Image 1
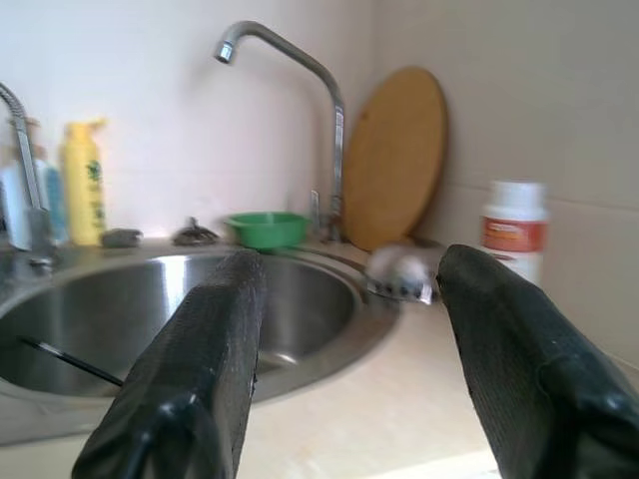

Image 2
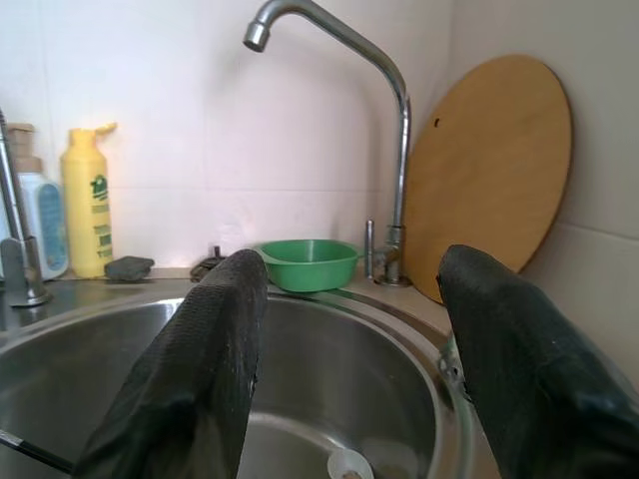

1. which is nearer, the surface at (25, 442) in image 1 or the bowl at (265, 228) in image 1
the surface at (25, 442) in image 1
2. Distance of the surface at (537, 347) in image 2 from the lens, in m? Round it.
0.06 m
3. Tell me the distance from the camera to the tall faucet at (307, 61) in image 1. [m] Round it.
0.61 m
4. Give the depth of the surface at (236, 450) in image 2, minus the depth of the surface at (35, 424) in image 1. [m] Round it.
-0.17 m
